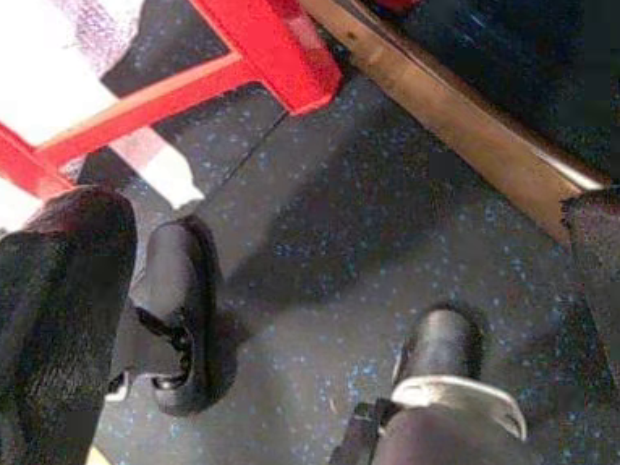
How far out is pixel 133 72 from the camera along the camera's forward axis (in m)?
0.764

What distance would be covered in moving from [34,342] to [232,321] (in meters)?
0.633

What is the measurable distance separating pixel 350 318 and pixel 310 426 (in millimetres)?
115

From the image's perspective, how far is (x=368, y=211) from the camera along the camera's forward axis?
0.675 m

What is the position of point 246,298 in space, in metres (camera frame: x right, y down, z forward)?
(-0.065, 0.068, 0.687)

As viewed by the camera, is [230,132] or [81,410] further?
[230,132]

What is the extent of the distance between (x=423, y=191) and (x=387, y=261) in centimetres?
7.8

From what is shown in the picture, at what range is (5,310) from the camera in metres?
0.063

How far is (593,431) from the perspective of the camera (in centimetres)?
63.8

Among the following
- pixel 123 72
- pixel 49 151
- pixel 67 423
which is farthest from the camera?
pixel 123 72

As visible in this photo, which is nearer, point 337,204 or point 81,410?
point 81,410

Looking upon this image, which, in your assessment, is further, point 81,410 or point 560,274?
point 560,274

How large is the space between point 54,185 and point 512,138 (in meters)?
0.440

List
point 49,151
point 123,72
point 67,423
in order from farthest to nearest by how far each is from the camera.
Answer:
1. point 123,72
2. point 49,151
3. point 67,423

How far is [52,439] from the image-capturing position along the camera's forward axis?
68 mm

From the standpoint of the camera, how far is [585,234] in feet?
0.321

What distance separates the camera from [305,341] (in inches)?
26.73

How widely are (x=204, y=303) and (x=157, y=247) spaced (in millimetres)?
73

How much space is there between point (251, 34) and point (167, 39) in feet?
0.991

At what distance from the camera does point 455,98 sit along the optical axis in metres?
0.651

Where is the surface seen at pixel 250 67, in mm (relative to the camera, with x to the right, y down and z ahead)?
(-48, -136, 534)

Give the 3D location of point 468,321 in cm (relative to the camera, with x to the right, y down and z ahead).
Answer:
(15.1, 8.4, 65.2)

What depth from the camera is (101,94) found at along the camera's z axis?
2.536ft
